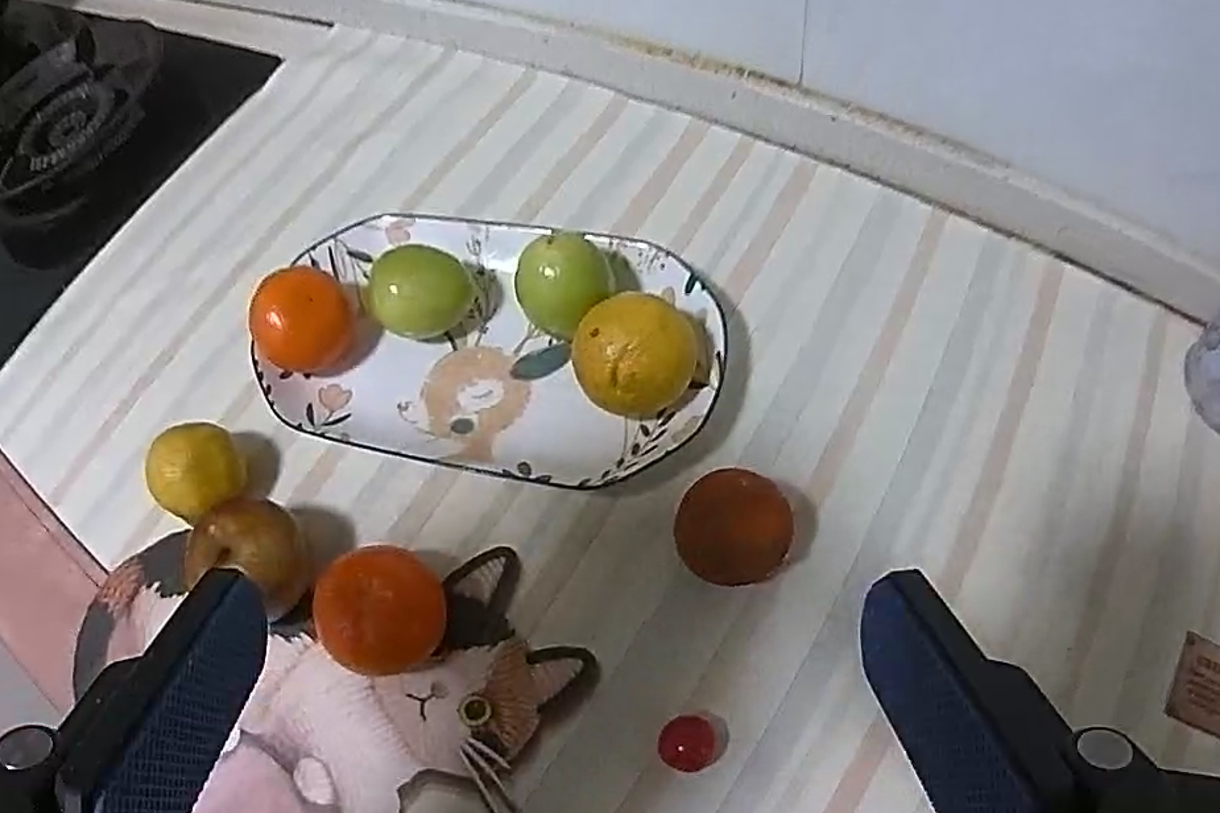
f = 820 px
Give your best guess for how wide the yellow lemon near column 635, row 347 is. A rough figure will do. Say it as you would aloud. Sixty-one millimetres.
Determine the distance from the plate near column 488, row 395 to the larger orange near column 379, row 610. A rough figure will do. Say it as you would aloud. One hundred forty-three millimetres.
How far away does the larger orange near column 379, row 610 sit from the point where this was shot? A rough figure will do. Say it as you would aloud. Three hundred fifty-one millimetres.
